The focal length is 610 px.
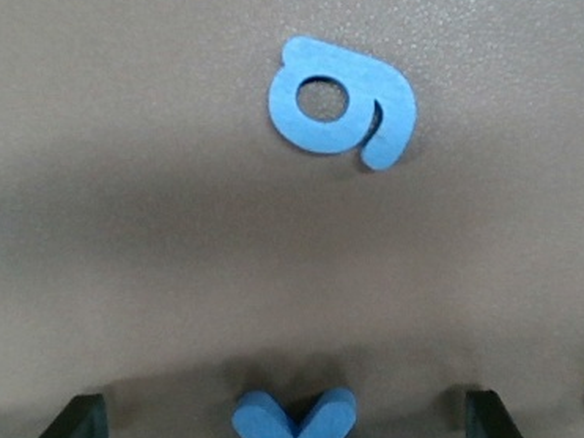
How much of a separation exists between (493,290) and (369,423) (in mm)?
45

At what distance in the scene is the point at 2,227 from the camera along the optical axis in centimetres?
14.8

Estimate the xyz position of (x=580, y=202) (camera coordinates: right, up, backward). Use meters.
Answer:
(0.068, 0.004, -0.139)

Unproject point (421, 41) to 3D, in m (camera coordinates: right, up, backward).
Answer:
(0.029, 0.040, -0.135)

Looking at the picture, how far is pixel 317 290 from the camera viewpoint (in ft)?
0.481

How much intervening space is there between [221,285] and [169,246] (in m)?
0.015

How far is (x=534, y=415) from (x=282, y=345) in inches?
2.53

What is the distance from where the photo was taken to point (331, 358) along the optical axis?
14.9 centimetres

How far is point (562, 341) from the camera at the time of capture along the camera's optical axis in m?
0.145

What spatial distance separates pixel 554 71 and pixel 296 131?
0.199 feet

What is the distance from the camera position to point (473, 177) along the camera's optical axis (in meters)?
0.139

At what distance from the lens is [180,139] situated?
14.2 cm

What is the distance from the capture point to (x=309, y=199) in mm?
143

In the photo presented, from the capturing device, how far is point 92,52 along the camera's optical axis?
0.457ft

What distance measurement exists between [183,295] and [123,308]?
0.015 meters

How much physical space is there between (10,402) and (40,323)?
0.86 inches

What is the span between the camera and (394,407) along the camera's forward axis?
15.1cm

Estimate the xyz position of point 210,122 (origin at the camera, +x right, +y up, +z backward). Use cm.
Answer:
(-1.9, 2.2, -14.1)
